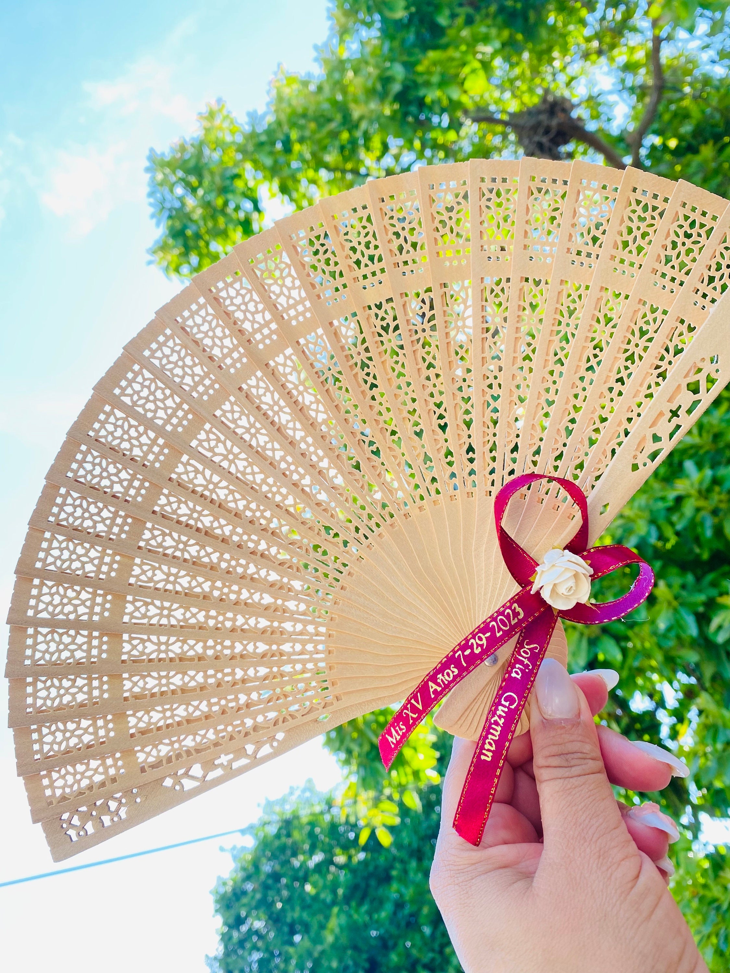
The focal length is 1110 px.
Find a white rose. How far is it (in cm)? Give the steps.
Pixel: (563, 579)
Endpoints: (553, 548), (572, 606)
Size in pixels = sqrt((572 - 553)^2 + (606 - 548)^2) = 61 px
Physical size ≈ 2.1 cm
Depth = focal length * physical size / size in pixels = 1110 * 2.1 / 61 = 38.2 cm
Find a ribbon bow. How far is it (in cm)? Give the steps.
Pixel: (521, 660)
Endpoints: (454, 826), (585, 499)
Size in pixels = sqrt((585 - 454)^2 + (826 - 499)^2) = 352 px
Physical size ≈ 12.0 cm
Depth = focal length * physical size / size in pixels = 1110 * 12.0 / 352 = 37.8 cm
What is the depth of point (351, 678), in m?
0.401
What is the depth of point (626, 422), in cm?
40.0
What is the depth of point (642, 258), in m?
0.392
